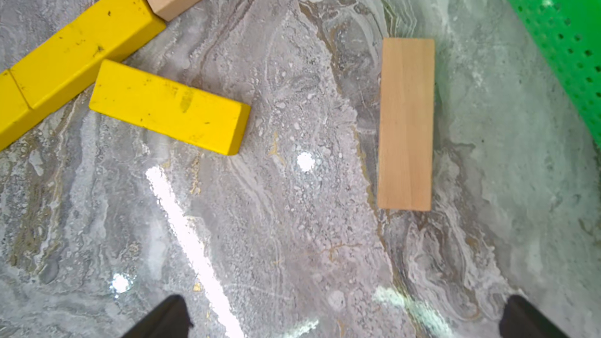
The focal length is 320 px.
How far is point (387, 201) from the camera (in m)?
0.177
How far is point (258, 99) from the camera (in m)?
0.200
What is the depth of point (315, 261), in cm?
19.2
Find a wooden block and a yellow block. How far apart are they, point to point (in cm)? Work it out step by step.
Wooden block: pixel (405, 91), depth ≈ 18.0 cm
Yellow block: pixel (136, 96), depth ≈ 19.0 cm
Offset across the image ≈ 15.6 cm
Depth offset = 19.0 - 18.0 = 1.0 cm
Straight-line distance = sqrt(offset across the image^2 + depth offset^2) = sqrt(15.6^2 + 1.0^2) = 15.6 cm
